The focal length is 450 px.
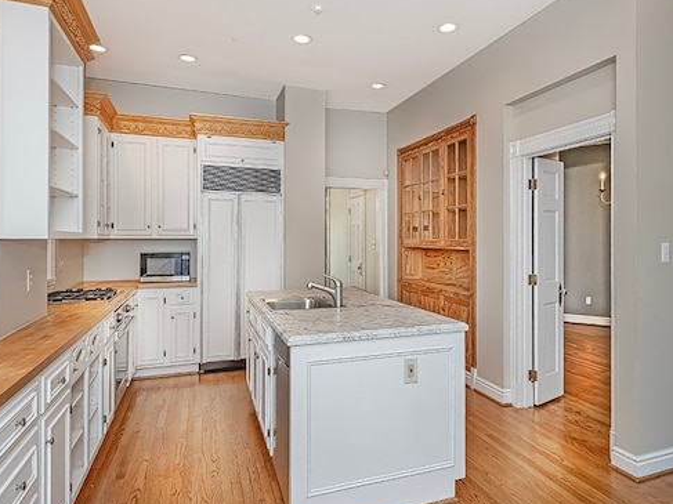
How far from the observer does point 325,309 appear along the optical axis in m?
2.76

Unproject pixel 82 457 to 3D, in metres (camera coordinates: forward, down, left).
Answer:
(2.47, 1.08, 1.33)

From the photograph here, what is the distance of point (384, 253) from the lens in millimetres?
5785

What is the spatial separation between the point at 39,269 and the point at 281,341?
1.46m

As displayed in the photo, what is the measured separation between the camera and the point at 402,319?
2.42 metres

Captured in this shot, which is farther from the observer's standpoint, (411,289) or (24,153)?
(411,289)

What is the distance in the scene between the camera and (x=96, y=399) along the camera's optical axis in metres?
2.82

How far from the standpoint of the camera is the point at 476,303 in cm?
408

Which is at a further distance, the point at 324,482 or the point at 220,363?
the point at 220,363

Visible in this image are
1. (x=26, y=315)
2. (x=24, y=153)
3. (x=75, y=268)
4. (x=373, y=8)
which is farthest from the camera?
(x=75, y=268)

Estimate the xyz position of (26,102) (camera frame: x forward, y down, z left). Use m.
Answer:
(2.07, -0.68, 1.40)

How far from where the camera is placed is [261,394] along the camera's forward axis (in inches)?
114

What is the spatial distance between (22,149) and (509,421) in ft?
11.5

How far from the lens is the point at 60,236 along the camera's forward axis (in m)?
2.54

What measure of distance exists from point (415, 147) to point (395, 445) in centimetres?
364

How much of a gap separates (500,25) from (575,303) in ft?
16.4

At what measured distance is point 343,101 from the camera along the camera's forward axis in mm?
5380

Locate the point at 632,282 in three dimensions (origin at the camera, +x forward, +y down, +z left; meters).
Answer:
(2.54, 0.17, -1.72)

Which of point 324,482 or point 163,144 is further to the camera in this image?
point 163,144

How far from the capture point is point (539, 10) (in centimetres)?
311

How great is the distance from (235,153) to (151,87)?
1.26m

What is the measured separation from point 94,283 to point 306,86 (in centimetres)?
302

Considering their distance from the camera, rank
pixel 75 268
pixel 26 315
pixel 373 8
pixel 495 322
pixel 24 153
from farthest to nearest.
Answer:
pixel 75 268, pixel 495 322, pixel 373 8, pixel 26 315, pixel 24 153
